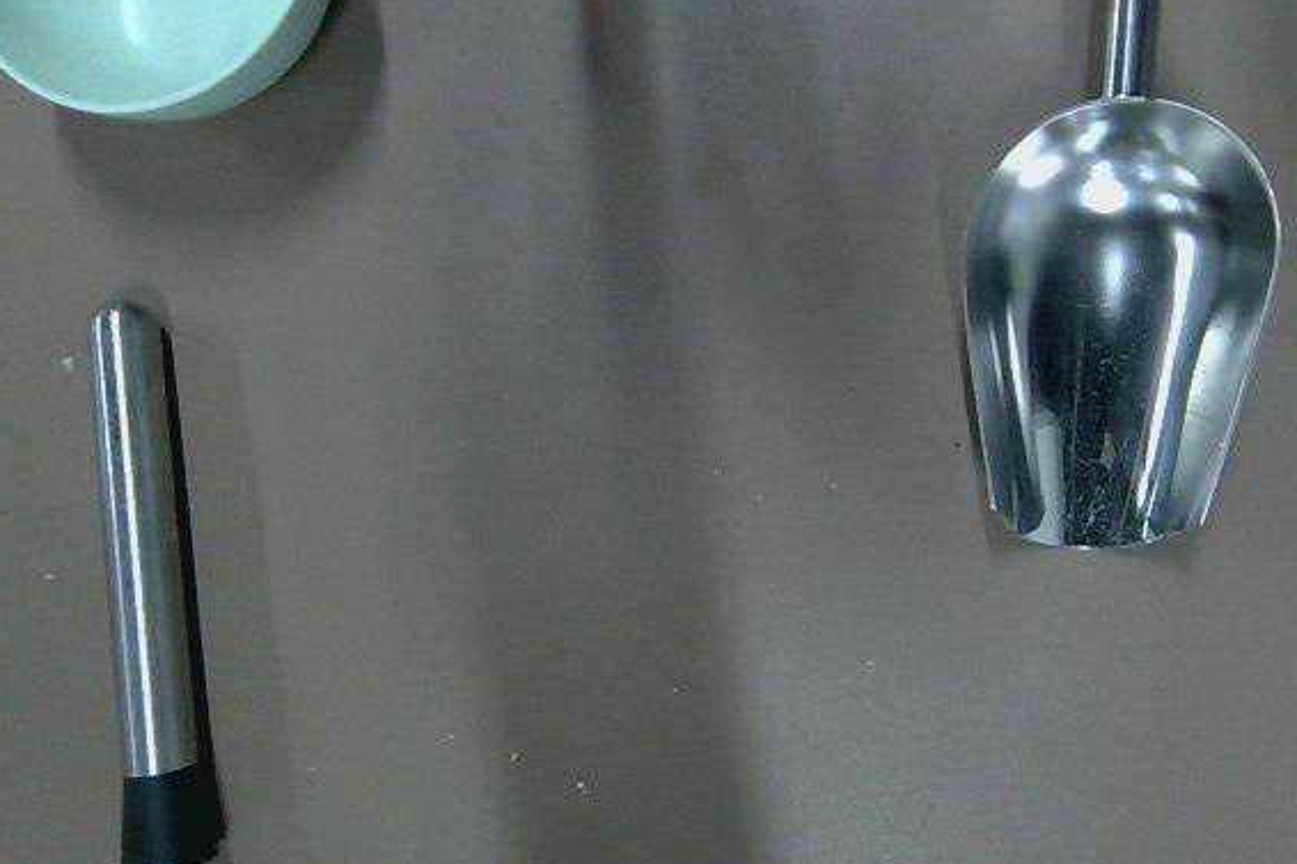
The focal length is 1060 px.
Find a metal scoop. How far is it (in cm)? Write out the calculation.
Pixel: (1126, 225)
Edges: (993, 176), (1277, 253)
Span in the image = √((1277 - 993)² + (253 - 176)²) = 294 px
Actual span ≈ 8.9 cm
Depth = focal length × actual span / span in the image = 1060 × 8.9 / 294 = 32.1 cm
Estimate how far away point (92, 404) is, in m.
0.407
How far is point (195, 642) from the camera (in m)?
0.399
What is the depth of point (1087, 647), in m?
0.364
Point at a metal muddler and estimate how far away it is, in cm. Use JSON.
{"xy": [173, 830], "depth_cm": 37.4}
